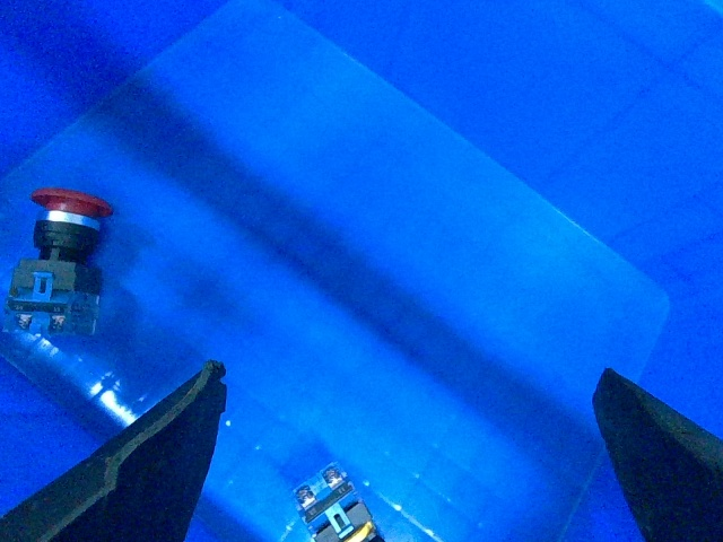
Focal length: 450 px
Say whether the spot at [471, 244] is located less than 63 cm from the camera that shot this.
yep
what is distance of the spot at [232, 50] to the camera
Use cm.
Its depth is about 32.4 cm.
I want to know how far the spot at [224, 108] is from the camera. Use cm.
The depth is 31.2 cm.
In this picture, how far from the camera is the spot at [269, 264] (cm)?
The spot at [269, 264] sits about 28.8 cm away.
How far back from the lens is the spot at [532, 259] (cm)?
31.6 cm.
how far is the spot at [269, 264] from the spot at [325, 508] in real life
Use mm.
Roughly 145 mm.
